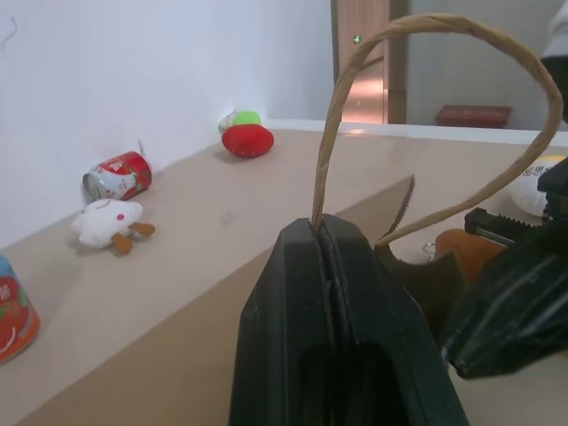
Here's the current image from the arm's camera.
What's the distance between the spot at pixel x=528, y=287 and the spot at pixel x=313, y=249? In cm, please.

approx. 6.1 cm

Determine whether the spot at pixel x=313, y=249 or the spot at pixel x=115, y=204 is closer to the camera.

the spot at pixel x=313, y=249

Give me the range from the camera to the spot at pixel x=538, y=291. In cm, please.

approx. 9.2 cm

